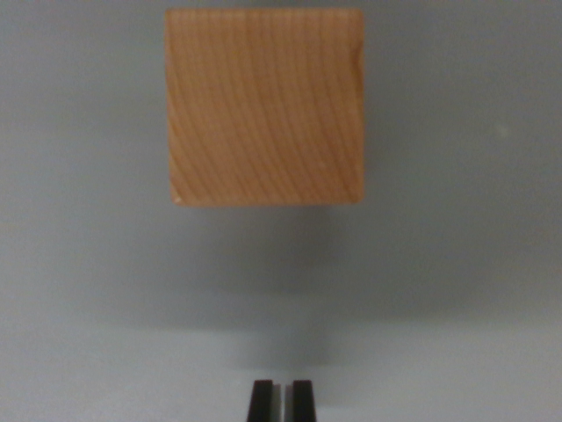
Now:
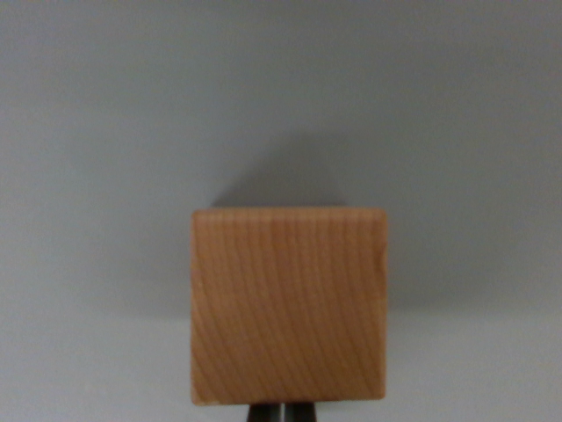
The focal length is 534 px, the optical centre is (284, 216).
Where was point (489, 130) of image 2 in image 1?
out of view
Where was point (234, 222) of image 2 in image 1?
moved
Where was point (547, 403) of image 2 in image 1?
[528, 40]
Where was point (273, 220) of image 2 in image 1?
moved
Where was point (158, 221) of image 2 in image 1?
out of view
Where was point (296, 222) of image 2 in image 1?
moved
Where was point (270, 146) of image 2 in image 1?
out of view
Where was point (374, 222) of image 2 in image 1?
moved
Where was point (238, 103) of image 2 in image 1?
out of view
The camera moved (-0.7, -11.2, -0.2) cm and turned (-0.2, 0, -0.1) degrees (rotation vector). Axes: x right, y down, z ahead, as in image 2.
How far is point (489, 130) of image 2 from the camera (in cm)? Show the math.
In image 1: out of view, so can't triangulate
Estimated depth ≈ 16.3 cm
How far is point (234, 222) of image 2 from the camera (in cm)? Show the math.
In image 1: it moved, so can't triangulate
Estimated depth ≈ 11.7 cm
